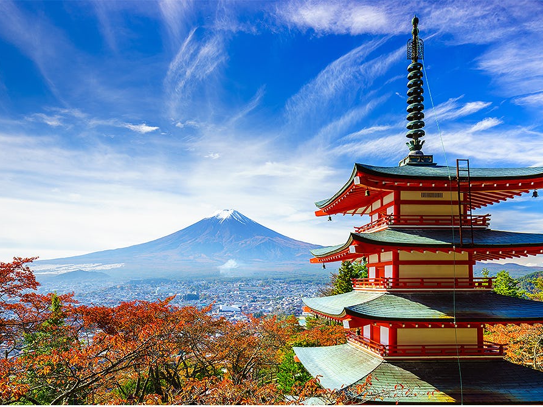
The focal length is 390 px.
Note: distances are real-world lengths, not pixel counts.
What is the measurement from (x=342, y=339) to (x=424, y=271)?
12478mm

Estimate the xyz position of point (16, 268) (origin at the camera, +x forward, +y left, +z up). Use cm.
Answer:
(997, 649, -165)

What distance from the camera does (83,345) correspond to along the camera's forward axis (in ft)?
43.8

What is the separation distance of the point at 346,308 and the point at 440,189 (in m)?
3.70

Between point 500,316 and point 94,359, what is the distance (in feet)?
29.5

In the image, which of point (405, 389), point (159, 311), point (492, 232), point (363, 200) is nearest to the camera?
point (405, 389)

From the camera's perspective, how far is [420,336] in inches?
343

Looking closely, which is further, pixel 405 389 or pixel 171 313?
pixel 171 313

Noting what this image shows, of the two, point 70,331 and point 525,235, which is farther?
point 70,331

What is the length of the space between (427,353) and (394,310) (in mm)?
1329

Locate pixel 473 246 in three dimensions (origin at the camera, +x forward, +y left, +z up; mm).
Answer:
(8222, -4238, -901)

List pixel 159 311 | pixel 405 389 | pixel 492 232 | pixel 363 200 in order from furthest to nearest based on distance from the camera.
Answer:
1. pixel 159 311
2. pixel 363 200
3. pixel 492 232
4. pixel 405 389

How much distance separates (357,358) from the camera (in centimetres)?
939

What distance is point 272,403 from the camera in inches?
373

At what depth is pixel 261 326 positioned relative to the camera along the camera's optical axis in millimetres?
19734

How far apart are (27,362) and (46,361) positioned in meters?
2.04

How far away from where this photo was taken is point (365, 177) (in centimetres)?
848

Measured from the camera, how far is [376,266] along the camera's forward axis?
33.7 feet

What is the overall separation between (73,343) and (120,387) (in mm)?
2163

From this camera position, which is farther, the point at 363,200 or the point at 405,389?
the point at 363,200

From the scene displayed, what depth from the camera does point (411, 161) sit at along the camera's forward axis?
10434 mm

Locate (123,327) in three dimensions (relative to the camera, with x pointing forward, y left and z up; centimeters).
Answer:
(1322, 500, -419)

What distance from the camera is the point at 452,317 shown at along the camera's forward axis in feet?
26.0
